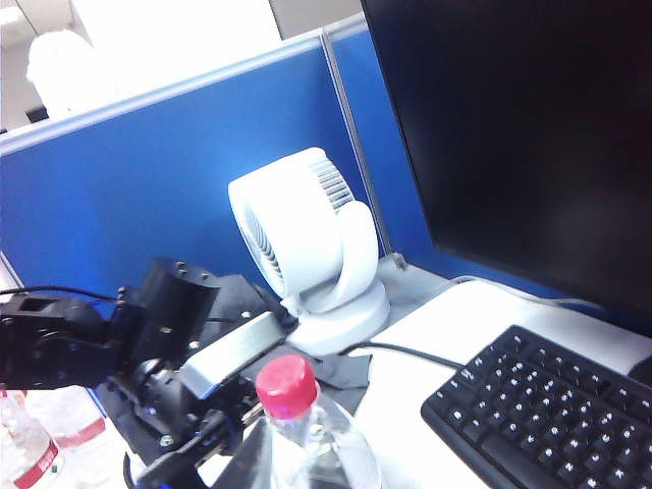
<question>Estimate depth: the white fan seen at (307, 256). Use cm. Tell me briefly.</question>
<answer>The distance between the lens and the white fan seen at (307, 256) is 63.6 cm.</answer>
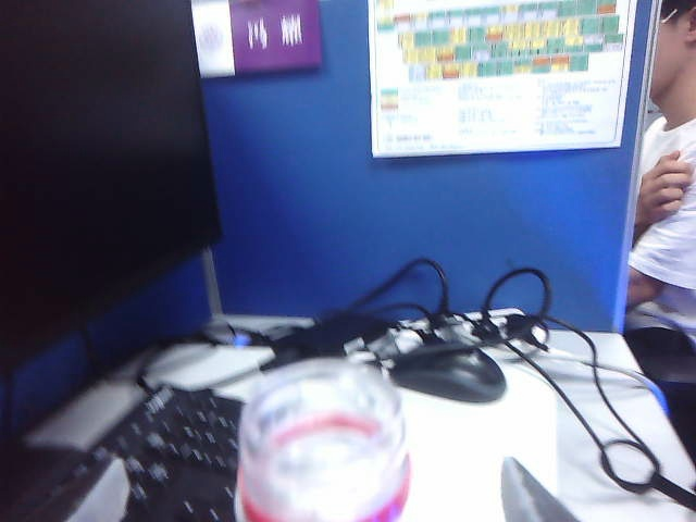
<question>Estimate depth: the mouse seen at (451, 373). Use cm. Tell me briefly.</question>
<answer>The distance between the lens and the mouse seen at (451, 373) is 46.0 cm.</answer>
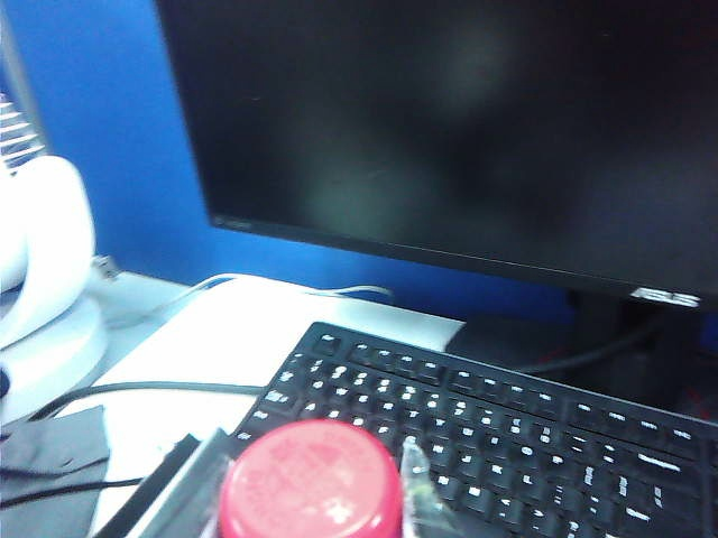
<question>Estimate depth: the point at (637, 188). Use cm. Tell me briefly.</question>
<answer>The distance between the lens and the point at (637, 188) is 25.6 cm.</answer>
